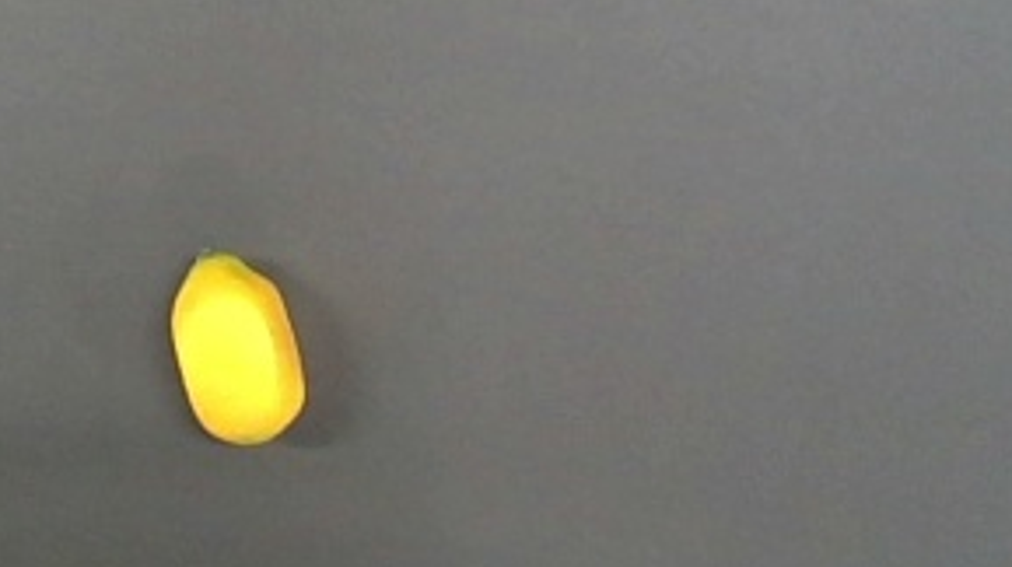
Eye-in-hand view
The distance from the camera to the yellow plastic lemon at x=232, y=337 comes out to 56 cm.
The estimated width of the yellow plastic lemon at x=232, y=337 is 5 cm.
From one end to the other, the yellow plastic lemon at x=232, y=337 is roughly 8 cm.
